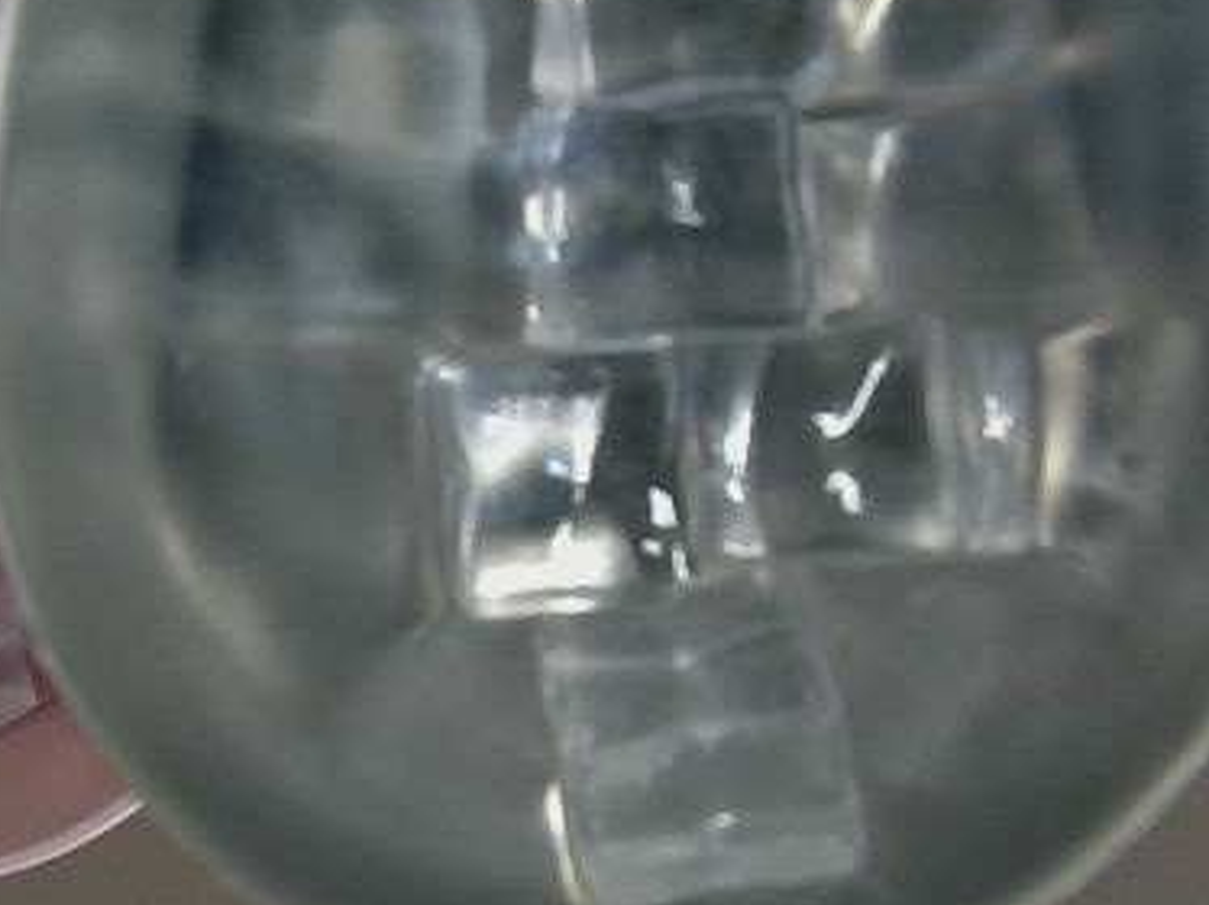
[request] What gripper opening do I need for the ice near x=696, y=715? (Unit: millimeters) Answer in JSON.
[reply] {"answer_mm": 20}
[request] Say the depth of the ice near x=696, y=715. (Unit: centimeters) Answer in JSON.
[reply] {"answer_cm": 10.7}
